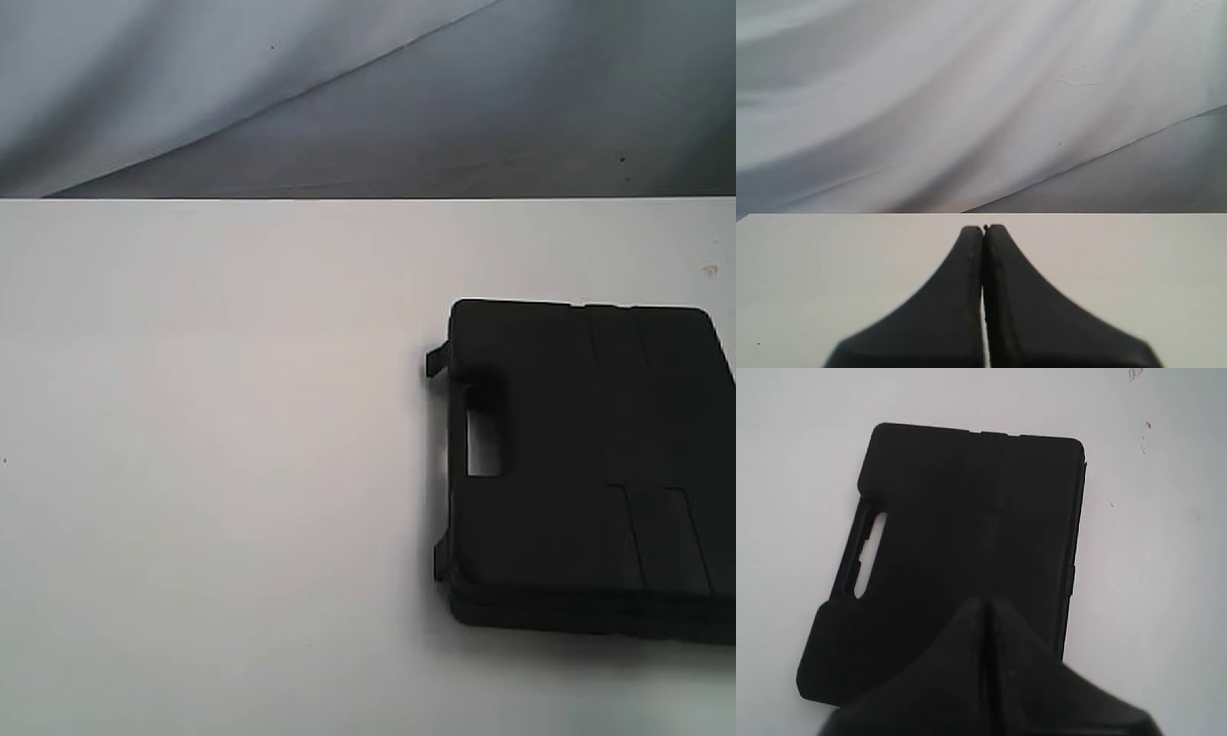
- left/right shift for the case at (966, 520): Left: 1.3 centimetres
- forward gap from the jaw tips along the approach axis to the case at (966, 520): 22.6 centimetres
